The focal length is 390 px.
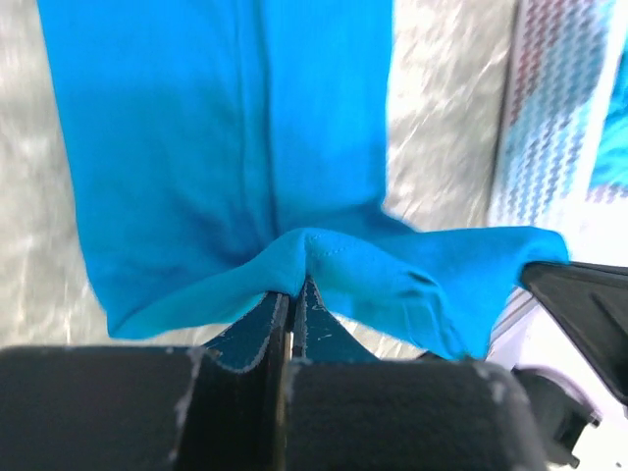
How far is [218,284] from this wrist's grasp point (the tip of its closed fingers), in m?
0.04

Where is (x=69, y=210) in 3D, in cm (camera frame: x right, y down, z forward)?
(-11.9, -1.3, 18.6)

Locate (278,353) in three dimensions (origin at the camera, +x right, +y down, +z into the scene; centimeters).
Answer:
(-0.7, 2.3, 7.7)

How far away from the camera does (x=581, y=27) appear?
1.083 ft

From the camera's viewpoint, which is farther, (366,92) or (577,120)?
(577,120)

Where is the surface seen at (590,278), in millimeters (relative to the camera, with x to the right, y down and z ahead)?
(142, 21, 194)

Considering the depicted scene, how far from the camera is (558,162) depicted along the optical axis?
365 mm

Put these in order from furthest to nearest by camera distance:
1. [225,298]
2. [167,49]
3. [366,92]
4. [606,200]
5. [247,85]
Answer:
[606,200] → [366,92] → [247,85] → [167,49] → [225,298]

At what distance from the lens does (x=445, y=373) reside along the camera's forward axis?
33mm

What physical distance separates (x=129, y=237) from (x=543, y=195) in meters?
0.38

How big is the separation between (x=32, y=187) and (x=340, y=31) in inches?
7.94

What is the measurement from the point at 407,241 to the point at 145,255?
14.4cm

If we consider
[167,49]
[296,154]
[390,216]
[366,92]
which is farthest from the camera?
[390,216]

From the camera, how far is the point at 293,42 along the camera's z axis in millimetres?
233

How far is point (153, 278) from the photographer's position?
216mm

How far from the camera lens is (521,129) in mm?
397

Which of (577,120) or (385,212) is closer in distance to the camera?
(385,212)

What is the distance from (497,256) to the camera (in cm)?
19.1

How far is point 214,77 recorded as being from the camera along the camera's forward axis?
210 mm

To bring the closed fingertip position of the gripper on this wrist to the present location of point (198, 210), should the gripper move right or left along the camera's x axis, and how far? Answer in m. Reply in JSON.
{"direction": "left", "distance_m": 0.060}

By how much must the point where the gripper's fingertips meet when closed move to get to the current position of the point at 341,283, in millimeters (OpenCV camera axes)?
(17, 0, 3)

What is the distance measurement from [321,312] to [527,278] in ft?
0.52

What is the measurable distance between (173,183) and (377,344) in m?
0.27

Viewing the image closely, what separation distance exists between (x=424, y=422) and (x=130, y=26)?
21.0 centimetres

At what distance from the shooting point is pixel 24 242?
17.7 cm

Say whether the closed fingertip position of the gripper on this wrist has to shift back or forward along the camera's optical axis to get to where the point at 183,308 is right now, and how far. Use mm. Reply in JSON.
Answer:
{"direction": "forward", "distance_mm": 46}

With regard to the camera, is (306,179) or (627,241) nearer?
(306,179)
